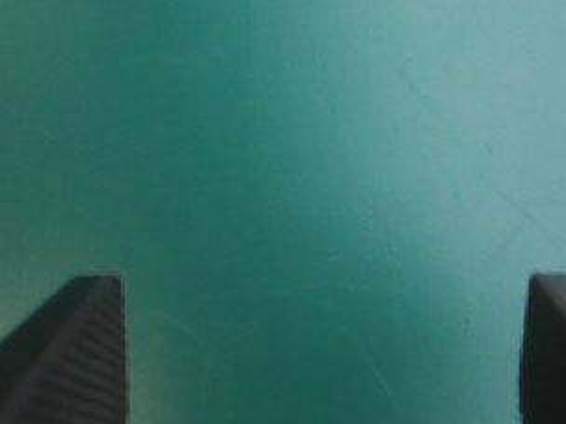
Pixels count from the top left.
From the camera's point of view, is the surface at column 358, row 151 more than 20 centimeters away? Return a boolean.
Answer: True
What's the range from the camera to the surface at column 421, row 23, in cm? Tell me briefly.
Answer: The depth is 32.1 centimeters.
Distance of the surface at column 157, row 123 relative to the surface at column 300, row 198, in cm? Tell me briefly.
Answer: Looks like 5.9 centimeters.
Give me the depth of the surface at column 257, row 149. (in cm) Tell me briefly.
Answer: 32.6 centimeters.
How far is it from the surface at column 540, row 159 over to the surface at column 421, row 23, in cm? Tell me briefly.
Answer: About 6.3 centimeters, straight-line.
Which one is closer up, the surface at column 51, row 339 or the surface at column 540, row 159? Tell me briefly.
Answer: It looks like the surface at column 51, row 339 is nearer.
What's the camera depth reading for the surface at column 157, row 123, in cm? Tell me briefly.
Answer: 33.1 centimeters from the camera.
